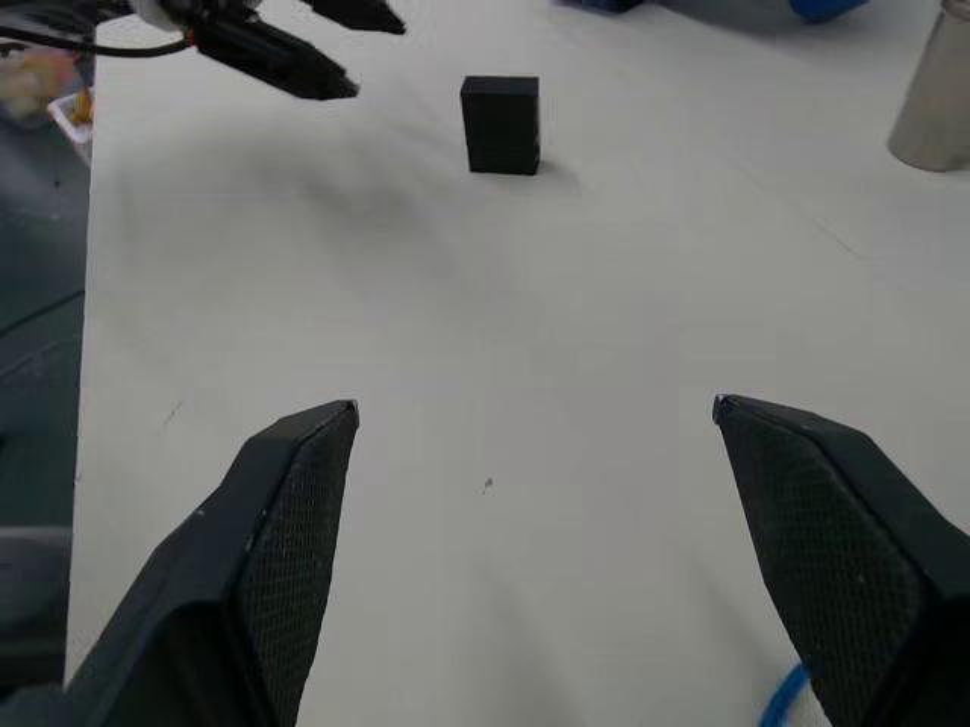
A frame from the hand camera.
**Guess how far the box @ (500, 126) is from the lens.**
343 millimeters.

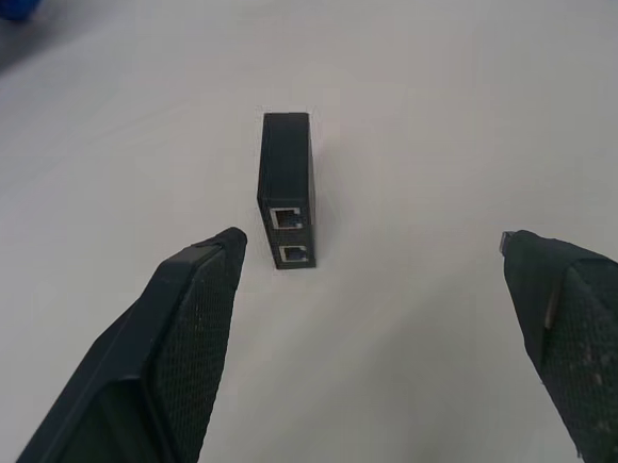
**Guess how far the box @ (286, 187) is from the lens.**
159 millimeters.

